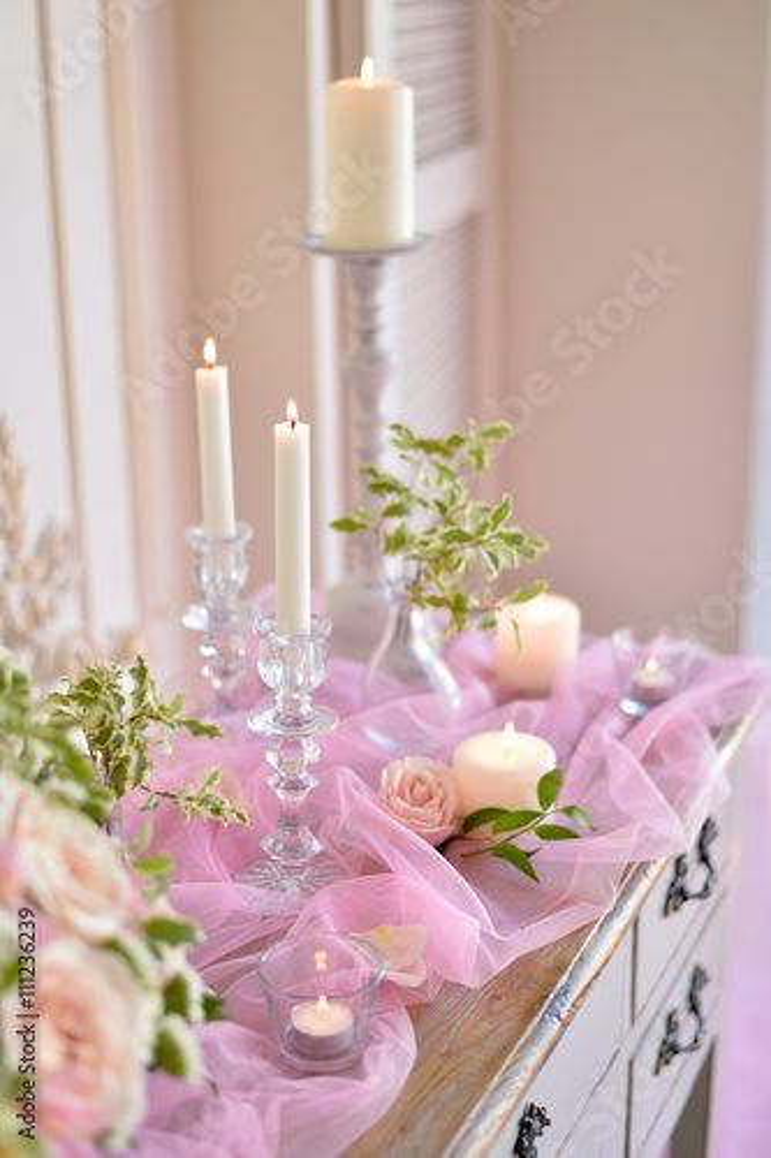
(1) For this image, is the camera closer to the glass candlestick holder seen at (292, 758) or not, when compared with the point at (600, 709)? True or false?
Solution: True.
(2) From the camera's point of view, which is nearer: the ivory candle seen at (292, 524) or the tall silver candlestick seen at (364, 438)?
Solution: ivory candle
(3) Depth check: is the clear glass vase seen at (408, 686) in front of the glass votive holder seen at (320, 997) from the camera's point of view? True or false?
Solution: False.
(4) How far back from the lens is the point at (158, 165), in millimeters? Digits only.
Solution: 2206
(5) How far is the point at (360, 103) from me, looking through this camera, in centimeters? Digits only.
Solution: 161.8
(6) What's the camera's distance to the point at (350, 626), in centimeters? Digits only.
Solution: 170.4
